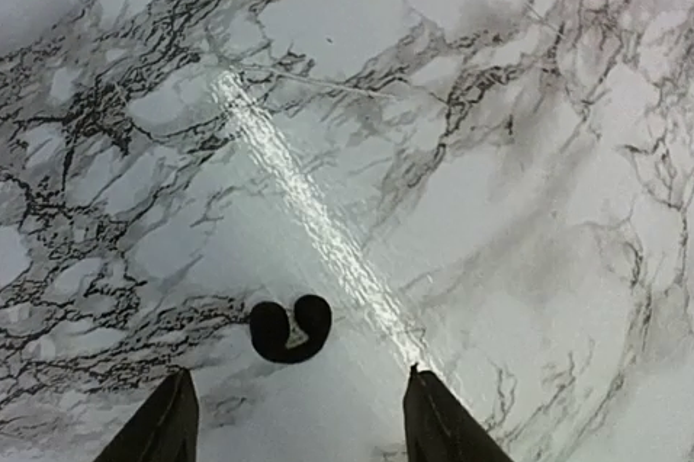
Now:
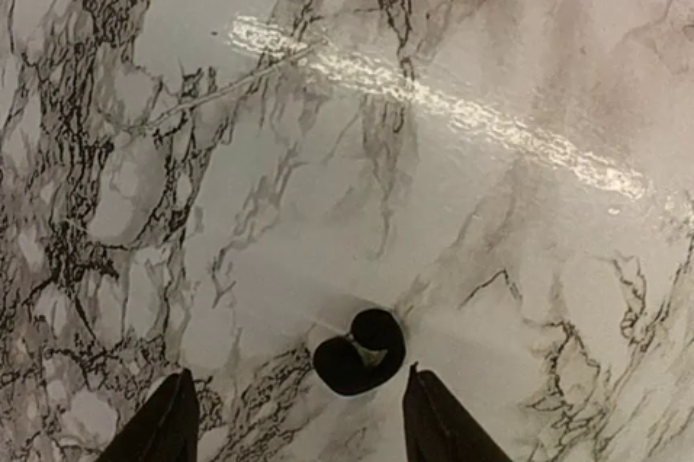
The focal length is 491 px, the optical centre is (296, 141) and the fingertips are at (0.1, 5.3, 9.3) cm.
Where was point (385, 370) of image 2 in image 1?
[297, 355]
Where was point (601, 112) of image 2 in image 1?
[543, 261]
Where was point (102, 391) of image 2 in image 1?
[30, 238]
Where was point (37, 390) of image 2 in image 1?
out of view
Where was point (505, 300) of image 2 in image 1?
[415, 352]
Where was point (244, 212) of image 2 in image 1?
[268, 171]
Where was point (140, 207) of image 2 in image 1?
[187, 115]
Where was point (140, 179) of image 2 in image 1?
[203, 96]
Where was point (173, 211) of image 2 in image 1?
[213, 135]
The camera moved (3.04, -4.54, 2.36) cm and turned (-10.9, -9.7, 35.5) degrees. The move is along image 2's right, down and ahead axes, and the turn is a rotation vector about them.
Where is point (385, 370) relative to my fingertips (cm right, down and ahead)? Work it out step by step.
Same point in image 1: (297, 355)
Lens distortion: significant, but it mostly cancels in the depth
With the camera's turn undone = (297, 355) rotated by (10.9, 9.7, -35.5) degrees = (468, 198)
Parallax in y = 198 - 370 = -172 px
Pixels from centre = 198 - 141 = 57 px
Depth = (focal length * move down - pixels from centre * move ahead) / parallax = (491 * (-4.54) - 57 * 2.36) / (-172) = (-2229.14 - 134.52) / (-172) = -2363.66 / (-172) = 13.7 cm
Right of the camera ~ 2.7 cm
Down from the camera ~ 7.0 cm
Offset = (right, down, depth) - fingertips = (2.7, 7.0, 13.7) - (0.1, 5.3, 9.3) = (2.6, 1.7, 4.4) cm
Between the fingers? no
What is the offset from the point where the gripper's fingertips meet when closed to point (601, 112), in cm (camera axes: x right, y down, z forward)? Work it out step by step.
Same point in image 1: (543, 261)
Lens distortion: significant, but it mostly cancels in the depth
With the camera's turn undone = (543, 261) rotated by (10.9, 9.7, -35.5) degrees = (652, -31)
Parallax in y = -31 - 112 = -143 px
Pixels from centre = -31 - 141 = -172 px
Depth = (focal length * move down - pixels from centre * move ahead) / parallax = (491 * (-4.54) - (-172) * 2.36) / (-143) = (-2229.14 - (-405.92)) / (-143) = -1823.22 / (-143) = 12.7 cm
Right of the camera ~ 9.1 cm
Down from the camera ~ -0.9 cm
Offset = (right, down, depth) - fingertips = (9.1, -0.9, 12.7) - (0.1, 5.3, 9.3) = (9.0, -6.2, 3.4) cm
Between the fingers? no
